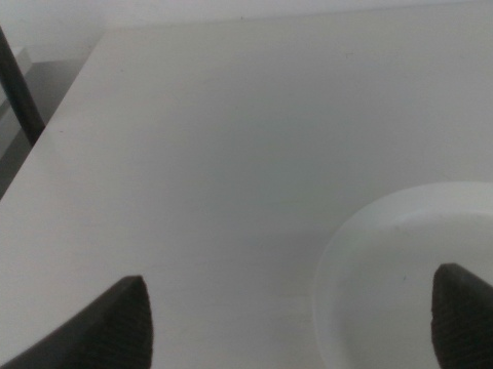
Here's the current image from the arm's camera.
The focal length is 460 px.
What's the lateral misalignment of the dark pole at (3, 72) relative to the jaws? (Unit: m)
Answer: left by 0.226 metres
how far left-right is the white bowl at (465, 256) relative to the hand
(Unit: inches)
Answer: right by 4.2 inches
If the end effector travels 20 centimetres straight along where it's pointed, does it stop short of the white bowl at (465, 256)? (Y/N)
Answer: N
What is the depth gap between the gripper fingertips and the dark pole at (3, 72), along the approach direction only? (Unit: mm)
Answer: approx. 283 millimetres
